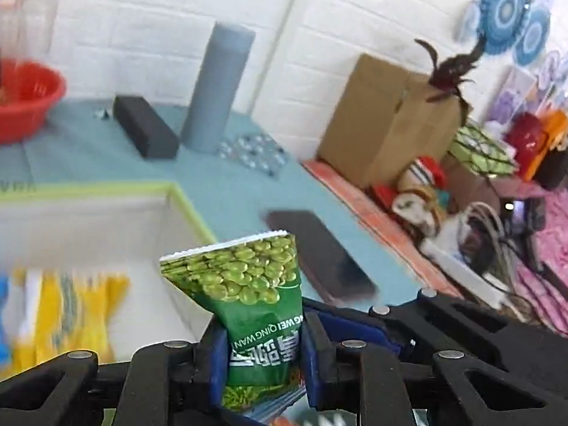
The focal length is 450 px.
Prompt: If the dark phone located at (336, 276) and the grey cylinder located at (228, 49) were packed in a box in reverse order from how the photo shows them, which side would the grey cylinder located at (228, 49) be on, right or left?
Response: right

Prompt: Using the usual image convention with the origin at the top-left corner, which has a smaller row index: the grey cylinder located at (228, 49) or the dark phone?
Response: the grey cylinder

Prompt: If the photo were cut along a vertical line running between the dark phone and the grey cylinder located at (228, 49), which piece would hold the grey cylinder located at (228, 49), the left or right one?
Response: left

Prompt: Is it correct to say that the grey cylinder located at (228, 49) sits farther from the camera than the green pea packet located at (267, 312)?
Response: yes

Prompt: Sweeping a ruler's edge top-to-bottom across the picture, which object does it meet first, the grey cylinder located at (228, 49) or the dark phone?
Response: the grey cylinder

